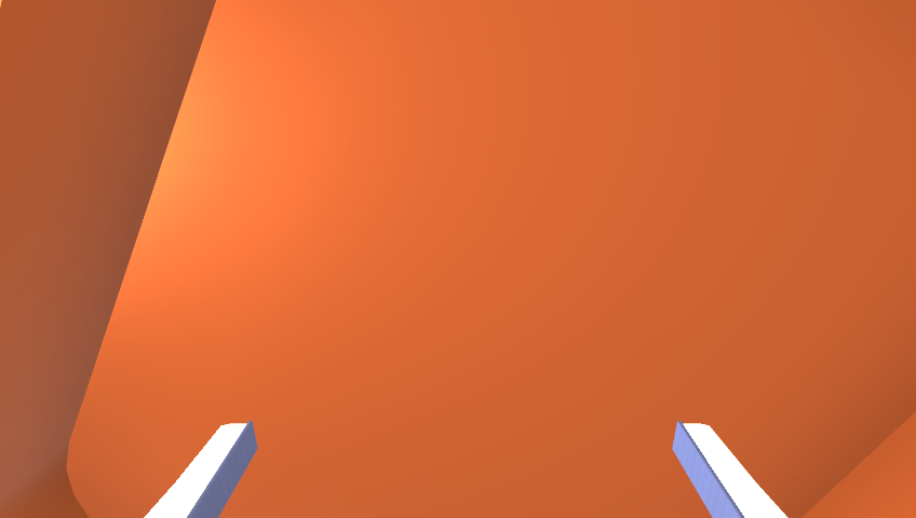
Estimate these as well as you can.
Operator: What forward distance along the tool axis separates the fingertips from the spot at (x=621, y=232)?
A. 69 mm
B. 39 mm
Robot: B
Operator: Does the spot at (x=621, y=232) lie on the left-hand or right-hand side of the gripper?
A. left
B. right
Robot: B
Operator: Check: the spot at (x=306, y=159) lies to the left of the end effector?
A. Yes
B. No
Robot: A
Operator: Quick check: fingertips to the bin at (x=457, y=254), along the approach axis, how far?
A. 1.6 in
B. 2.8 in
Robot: A
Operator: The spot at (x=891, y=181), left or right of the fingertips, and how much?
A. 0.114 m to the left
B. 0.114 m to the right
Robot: B
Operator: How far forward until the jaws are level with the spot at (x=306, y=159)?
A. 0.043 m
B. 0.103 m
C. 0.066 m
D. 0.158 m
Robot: A
